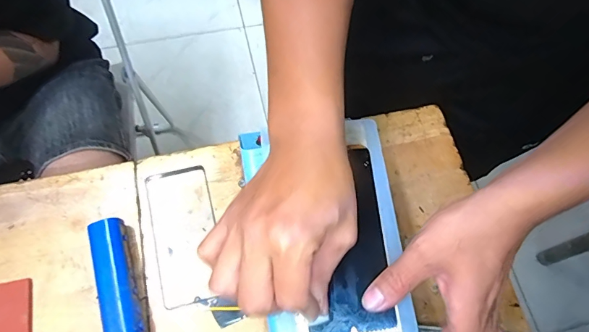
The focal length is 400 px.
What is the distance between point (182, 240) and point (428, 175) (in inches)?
12.09

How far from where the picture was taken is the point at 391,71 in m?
0.557

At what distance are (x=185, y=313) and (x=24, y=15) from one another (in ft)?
1.447

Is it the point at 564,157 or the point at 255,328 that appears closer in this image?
the point at 564,157

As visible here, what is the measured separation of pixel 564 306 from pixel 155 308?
120.2cm

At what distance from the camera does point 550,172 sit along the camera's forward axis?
0.926 feet

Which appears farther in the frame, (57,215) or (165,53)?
(165,53)

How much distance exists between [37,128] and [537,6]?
2.170ft

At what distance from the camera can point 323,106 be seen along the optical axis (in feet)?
0.936

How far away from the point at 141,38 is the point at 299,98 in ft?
4.118

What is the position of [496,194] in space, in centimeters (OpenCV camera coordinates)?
(14.5, 2.1, 29.1)

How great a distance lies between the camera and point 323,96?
11.26 inches

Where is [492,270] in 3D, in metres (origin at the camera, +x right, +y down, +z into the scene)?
(0.141, 0.074, 0.288)

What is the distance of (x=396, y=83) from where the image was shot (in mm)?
565

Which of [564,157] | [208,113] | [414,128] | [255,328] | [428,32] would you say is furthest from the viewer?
[208,113]

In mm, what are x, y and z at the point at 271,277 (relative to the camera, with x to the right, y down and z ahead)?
(-15, 73, 263)

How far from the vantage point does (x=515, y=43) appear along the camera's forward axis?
1.422 ft

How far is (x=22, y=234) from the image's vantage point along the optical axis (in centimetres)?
44.4

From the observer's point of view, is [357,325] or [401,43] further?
[401,43]

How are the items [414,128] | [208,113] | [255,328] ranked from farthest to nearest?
1. [208,113]
2. [414,128]
3. [255,328]

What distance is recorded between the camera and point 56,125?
0.576 metres

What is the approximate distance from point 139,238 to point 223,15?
1.201m

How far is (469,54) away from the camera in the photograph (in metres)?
0.470
